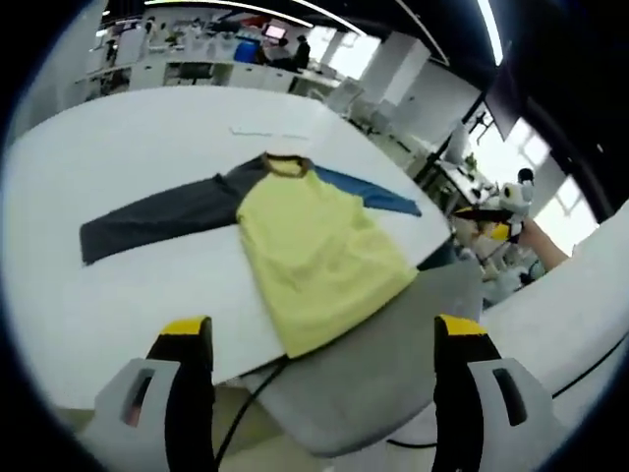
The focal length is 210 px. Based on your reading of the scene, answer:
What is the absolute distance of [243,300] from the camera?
0.271 meters

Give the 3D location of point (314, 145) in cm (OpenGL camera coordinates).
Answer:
(-3.1, 30.5, -69.7)

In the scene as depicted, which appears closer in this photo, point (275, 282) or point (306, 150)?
point (275, 282)

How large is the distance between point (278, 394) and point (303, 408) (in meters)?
0.036

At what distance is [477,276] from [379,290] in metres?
0.200

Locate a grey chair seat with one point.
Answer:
(378, 344)

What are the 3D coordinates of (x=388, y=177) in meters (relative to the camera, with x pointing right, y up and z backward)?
(0.266, 0.217, -0.795)

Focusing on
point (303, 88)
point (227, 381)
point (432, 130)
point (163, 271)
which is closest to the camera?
point (227, 381)

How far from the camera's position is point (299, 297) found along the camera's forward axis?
0.994ft

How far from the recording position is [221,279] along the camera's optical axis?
27.6 cm

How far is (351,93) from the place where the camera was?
221.8 cm

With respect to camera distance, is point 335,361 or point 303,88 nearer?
point 335,361

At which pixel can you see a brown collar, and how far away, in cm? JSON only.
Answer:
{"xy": [285, 165], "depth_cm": 52.5}

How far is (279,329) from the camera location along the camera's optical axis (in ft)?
0.847

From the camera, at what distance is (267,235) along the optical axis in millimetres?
345

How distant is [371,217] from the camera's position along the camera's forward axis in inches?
21.20

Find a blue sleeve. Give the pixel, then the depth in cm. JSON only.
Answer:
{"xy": [369, 194], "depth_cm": 60.3}

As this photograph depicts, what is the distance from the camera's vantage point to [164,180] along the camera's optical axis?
13.03 inches

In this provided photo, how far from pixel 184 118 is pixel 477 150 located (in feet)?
15.109

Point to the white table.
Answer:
(118,295)

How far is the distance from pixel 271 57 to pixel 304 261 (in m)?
2.761

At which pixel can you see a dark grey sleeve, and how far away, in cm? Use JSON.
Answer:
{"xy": [157, 214], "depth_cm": 27.6}
